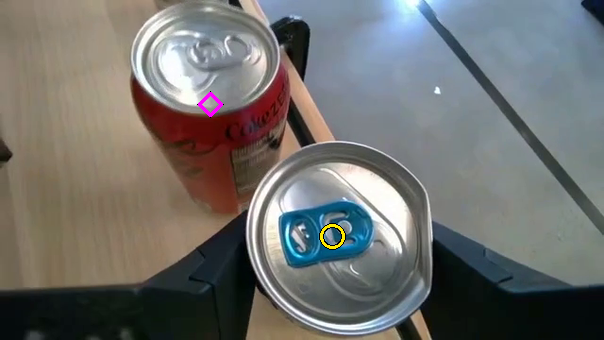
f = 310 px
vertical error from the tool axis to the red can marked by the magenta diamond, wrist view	1.6 inches up
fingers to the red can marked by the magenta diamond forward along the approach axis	0.6 inches
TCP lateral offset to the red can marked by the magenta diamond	1.8 inches left
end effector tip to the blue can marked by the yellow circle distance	1.2 inches
